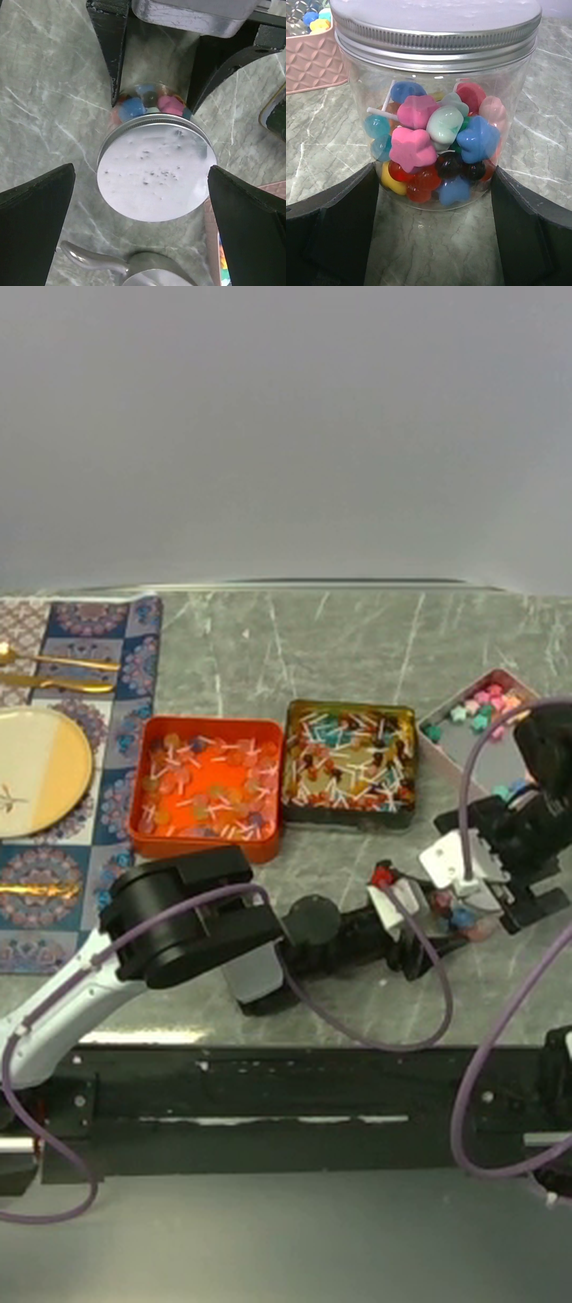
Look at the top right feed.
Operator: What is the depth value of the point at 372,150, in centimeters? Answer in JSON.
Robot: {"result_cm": 12.4}
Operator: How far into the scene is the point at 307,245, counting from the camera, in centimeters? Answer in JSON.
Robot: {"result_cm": 7.2}
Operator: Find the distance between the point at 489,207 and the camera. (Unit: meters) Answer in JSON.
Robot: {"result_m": 0.141}
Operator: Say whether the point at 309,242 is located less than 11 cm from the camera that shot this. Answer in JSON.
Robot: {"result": true}
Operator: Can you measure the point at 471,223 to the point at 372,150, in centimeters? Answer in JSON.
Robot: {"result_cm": 7.0}
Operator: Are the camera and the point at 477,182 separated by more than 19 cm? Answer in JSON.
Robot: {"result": false}
